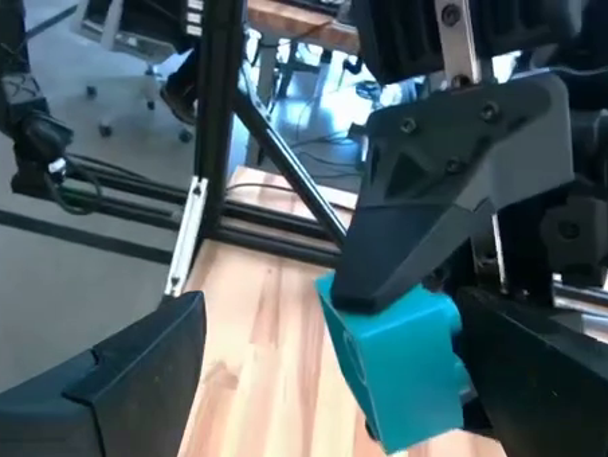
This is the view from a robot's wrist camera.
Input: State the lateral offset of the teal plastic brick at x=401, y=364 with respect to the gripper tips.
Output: Right by 0.4 in
